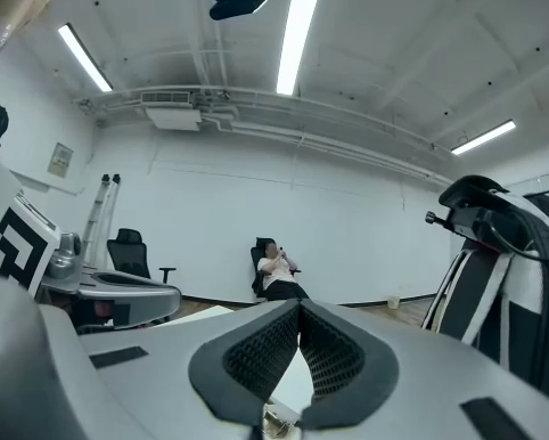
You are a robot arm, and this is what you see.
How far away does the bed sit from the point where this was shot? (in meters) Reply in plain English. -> I don't see the bed anywhere in the frame.
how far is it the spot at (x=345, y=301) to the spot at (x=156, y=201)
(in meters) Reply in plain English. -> They're about 3.70 m apart.
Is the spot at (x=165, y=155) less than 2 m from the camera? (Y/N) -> N
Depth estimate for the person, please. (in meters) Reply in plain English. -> The person sits about 2.34 m away.
